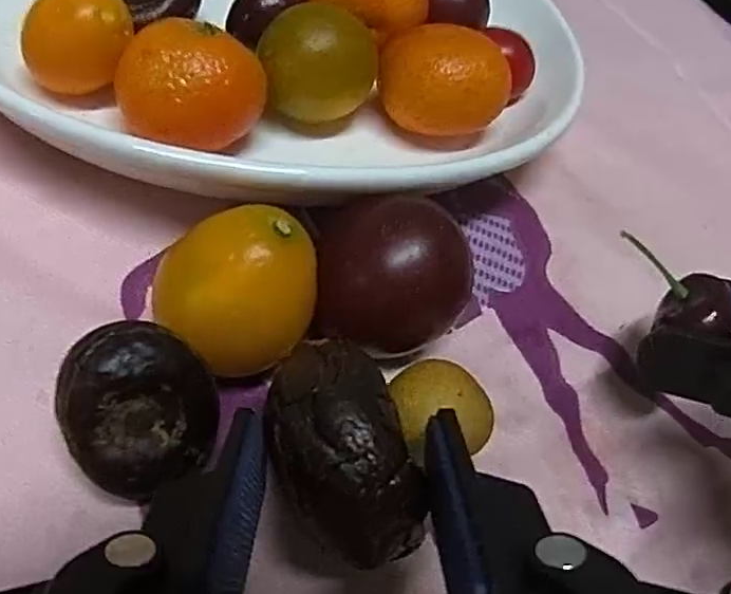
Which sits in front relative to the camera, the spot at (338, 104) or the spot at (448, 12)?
The spot at (338, 104).
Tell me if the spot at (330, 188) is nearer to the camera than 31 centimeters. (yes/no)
Yes.
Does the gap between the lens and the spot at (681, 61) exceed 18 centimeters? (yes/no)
Yes.
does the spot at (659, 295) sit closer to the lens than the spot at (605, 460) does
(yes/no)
No.
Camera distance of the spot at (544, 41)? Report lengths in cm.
25.3 centimeters.
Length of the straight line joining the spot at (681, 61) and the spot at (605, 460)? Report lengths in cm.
27.4 centimeters.
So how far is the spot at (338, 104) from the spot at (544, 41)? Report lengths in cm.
11.6 centimeters.
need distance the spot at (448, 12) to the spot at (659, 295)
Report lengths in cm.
13.1 centimeters.
